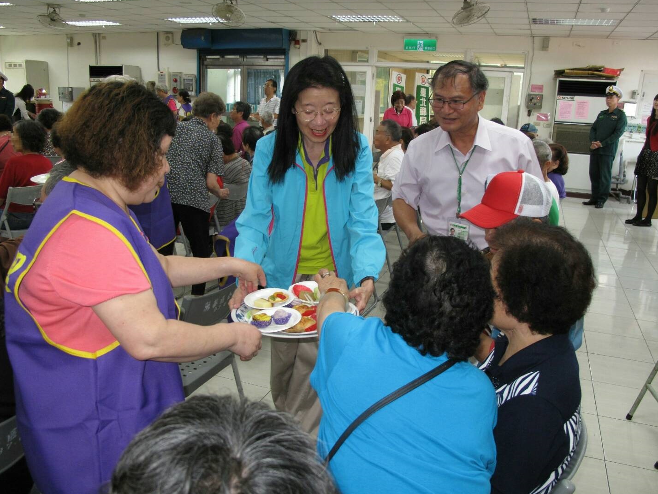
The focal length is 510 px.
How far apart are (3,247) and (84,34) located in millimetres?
15145

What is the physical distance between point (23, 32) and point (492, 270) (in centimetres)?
1699

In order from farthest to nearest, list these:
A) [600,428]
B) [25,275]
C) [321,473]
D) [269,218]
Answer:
[600,428] > [269,218] > [25,275] > [321,473]

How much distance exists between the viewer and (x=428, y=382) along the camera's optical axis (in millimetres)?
1004

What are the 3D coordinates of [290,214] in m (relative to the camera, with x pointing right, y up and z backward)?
(-0.15, 0.13, -1.98)

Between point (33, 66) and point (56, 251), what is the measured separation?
54.6 ft

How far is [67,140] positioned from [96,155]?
73 mm

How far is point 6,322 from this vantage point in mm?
1128

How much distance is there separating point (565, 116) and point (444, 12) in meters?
3.68

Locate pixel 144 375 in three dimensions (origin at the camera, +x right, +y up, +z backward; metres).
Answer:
(-0.42, -0.29, -1.16)

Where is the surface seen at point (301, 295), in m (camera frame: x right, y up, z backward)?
(-0.10, -0.18, -1.85)

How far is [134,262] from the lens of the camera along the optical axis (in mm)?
1064

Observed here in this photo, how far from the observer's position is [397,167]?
530 cm

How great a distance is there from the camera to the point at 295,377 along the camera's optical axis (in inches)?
87.0

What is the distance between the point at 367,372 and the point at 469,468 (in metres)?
0.27

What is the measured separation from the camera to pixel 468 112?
2.21m

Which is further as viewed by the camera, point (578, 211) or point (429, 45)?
point (429, 45)

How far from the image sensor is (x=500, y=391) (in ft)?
4.07

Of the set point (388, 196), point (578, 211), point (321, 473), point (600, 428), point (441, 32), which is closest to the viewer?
point (321, 473)

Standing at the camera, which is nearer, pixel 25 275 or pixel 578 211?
pixel 25 275

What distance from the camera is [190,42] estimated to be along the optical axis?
1238 centimetres

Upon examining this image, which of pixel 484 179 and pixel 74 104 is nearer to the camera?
pixel 74 104

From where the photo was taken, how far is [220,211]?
4885 millimetres
